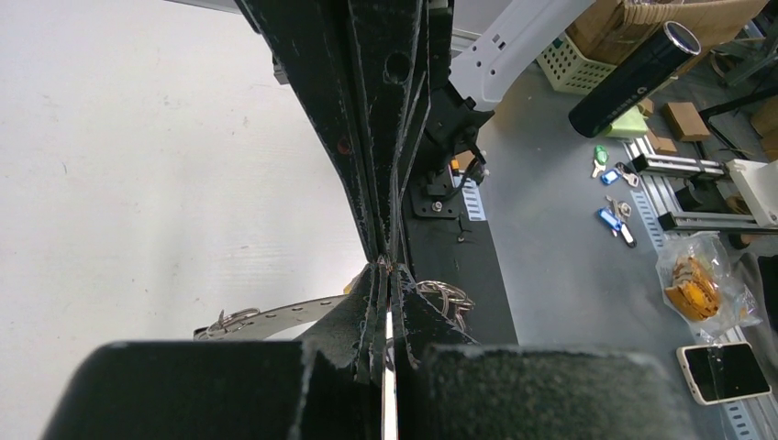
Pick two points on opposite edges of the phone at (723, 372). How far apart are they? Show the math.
True size ≈ 8.0 cm
Edges: (719, 346), (729, 401)
Size in the image = √((729 − 719)² + (401 − 346)²) = 56 px
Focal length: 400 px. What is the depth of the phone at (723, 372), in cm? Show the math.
Depth = focal length × true size ÷ size in the image = 400 × 8.0 ÷ 56 = 57.1 cm
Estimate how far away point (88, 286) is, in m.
0.374
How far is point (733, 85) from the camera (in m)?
3.241
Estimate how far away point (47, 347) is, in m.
0.344
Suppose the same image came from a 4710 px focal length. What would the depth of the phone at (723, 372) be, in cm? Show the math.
Depth = focal length × true size ÷ size in the image = 4710 × 8.0 ÷ 56 = 672.9 cm
